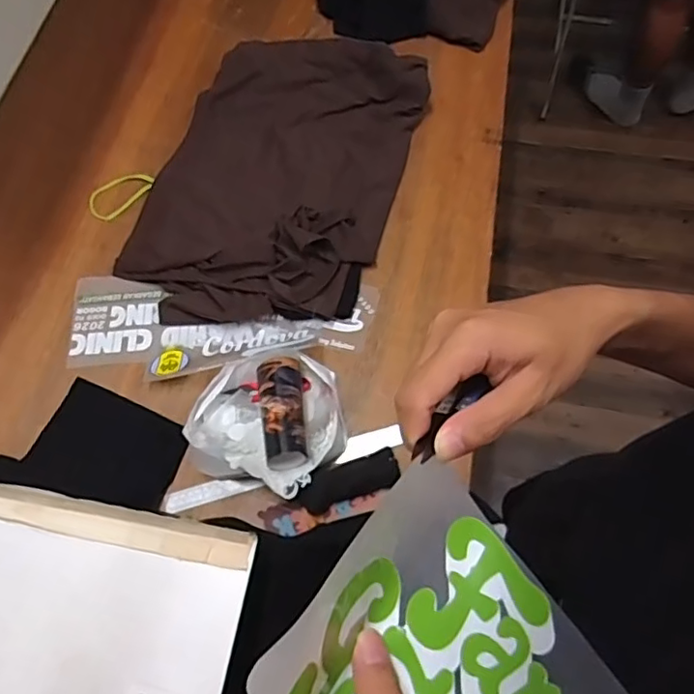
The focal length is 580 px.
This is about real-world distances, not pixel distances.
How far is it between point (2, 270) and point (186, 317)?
31.3 cm

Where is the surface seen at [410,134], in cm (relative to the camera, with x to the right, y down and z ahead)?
(10.6, -35.6, 97.5)

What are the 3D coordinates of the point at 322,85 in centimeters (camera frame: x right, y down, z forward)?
(-4.2, -44.1, 98.0)

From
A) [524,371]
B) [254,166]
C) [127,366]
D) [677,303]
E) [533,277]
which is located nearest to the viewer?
[524,371]

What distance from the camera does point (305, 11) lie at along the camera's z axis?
1.151 metres

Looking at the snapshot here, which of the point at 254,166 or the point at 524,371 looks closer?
the point at 524,371

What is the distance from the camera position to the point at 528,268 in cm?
178.3

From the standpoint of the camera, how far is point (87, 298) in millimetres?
874

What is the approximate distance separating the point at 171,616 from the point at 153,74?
950mm

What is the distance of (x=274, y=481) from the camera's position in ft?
2.303

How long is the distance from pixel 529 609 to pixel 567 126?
2.022m

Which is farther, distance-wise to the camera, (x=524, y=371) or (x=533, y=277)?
(x=533, y=277)

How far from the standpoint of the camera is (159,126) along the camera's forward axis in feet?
3.367

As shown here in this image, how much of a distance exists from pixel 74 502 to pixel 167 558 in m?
0.123

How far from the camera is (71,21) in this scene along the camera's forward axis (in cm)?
110.3

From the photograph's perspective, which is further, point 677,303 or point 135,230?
point 135,230

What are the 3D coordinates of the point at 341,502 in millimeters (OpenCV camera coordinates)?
(-7, 196, 735)

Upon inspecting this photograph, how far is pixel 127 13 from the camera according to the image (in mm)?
1144

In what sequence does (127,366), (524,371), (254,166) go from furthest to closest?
1. (254,166)
2. (127,366)
3. (524,371)

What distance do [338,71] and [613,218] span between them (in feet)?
4.087

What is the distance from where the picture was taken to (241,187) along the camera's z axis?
927 mm

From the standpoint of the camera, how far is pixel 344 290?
2.792 feet

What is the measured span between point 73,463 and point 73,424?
2.30 inches
